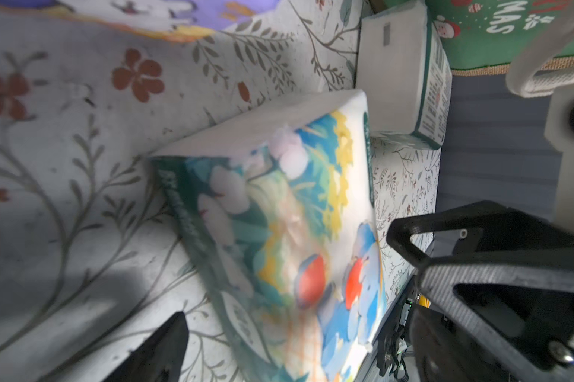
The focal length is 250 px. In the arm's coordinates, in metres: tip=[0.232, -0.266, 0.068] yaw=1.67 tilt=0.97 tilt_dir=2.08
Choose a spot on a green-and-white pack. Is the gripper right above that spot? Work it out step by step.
Green-and-white pack: at (394, 74)
Spot straight below the gripper: (299, 322)
Error right in the image ≈ 0.136 m
Error up in the image ≈ 0.113 m
Image right, in the arm's axes = (cos(yaw), sin(yaw)) = (cos(1.67), sin(1.67)) = (-0.099, 0.995)
Image up, in the arm's axes = (-sin(yaw), cos(yaw)) = (-0.995, -0.099)
Move = error right · image right + error up · image up = 0.136 · (-0.099, 0.995) + 0.113 · (-0.995, -0.099) = (-0.126, 0.124) m
New position = tip + move = (0.232, -0.266) + (-0.126, 0.124) = (0.106, -0.142) m
Distance to move = √((-0.126)² + 0.124²) = 0.177 m
Lined up (within 0.02 m)? 0.177 ≥ 0.02, so no
